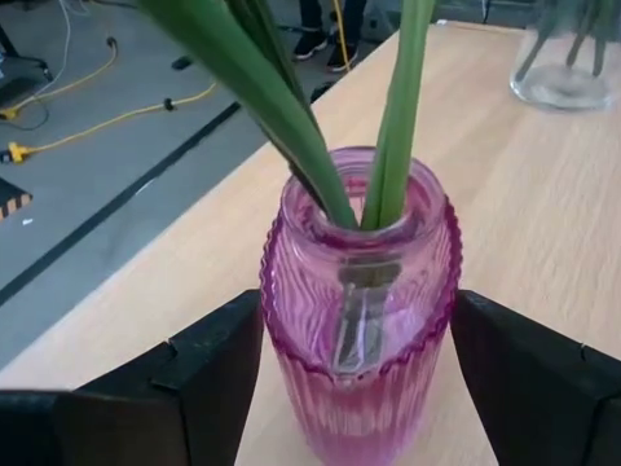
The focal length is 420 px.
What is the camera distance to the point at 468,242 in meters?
0.18

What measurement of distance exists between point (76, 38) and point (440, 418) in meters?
3.80

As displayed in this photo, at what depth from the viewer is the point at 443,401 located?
0.446ft

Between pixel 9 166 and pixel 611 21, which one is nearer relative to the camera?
pixel 611 21

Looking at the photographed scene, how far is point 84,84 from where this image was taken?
255.6 cm

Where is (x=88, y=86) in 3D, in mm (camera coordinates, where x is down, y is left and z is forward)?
(-898, 1358, 2538)

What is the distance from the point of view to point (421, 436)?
0.424 ft

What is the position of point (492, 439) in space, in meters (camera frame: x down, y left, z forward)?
(0.043, -0.037, 0.086)

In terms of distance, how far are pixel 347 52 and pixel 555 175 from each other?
2334 mm

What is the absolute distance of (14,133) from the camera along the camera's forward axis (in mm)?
2210

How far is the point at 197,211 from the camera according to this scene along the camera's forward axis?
20.9 cm

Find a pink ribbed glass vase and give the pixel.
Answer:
[361, 350]

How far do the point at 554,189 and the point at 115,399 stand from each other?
0.21m

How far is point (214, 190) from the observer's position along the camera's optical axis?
220 millimetres

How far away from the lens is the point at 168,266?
0.19 meters

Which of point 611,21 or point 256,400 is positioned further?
point 611,21

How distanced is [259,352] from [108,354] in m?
0.09

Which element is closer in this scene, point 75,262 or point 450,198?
point 450,198
